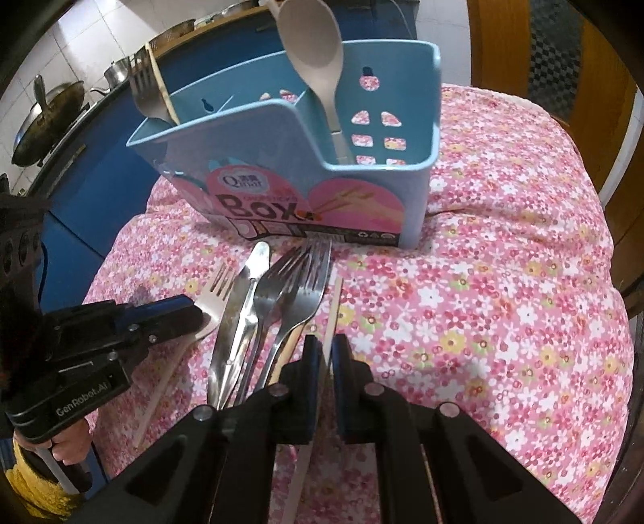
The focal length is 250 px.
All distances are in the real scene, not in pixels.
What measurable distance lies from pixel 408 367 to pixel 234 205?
136 mm

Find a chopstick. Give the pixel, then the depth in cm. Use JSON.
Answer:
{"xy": [333, 310], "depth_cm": 13.5}

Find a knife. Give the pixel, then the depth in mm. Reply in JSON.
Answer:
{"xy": [238, 306], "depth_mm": 149}

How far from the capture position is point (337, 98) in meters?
0.12

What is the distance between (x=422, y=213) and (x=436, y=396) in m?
0.10

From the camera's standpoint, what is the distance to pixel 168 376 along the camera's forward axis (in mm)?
143

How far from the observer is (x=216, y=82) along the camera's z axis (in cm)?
11.6

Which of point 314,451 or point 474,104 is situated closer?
point 314,451

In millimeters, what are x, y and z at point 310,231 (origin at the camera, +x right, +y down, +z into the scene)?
(-8, -32, 159)

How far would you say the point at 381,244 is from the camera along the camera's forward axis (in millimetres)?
153

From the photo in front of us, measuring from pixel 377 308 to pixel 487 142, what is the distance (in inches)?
7.83

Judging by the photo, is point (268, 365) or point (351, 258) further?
point (351, 258)

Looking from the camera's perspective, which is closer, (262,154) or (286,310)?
(262,154)

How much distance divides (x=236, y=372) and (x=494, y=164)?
25.0 cm

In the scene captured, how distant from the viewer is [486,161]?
6.27 inches

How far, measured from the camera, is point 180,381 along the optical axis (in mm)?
139

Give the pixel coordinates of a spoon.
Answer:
(314, 48)

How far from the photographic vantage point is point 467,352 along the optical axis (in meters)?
0.10

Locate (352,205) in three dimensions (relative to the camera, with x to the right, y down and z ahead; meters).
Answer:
(0.015, -0.038, 0.120)

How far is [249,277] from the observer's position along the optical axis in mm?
157
